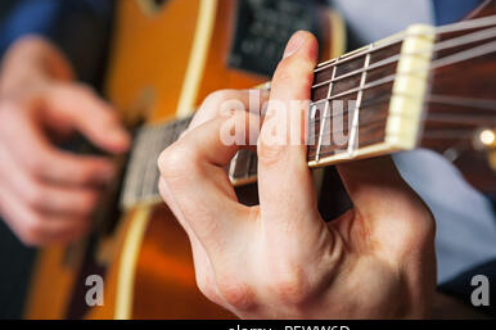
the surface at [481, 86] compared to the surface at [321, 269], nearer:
surface at [481, 86]
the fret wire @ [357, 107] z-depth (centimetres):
37.2
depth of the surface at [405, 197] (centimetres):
39.9
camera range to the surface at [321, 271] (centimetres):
40.7
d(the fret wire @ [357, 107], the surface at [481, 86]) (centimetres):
5.5
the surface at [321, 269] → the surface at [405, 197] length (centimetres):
5.3
